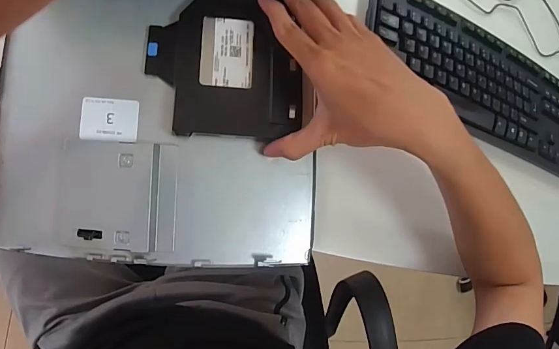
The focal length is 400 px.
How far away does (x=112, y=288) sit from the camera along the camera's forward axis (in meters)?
0.54

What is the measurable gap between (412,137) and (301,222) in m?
0.14

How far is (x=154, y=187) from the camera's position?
31.6 centimetres

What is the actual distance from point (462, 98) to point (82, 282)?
1.784ft

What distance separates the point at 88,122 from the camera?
0.31m

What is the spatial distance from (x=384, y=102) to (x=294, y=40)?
0.286 feet

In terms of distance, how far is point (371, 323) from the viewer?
59.1 centimetres

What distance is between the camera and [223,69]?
13.08 inches

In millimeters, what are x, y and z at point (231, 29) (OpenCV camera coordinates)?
(-40, -126, 333)

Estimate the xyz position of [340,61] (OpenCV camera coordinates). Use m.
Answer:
(0.047, -0.078, 0.280)

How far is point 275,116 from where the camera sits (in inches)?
13.47

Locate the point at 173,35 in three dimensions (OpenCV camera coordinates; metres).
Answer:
(-0.090, -0.120, 0.324)

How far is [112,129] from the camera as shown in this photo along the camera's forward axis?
0.32 meters

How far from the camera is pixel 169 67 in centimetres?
32.6

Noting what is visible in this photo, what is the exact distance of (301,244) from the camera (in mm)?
366
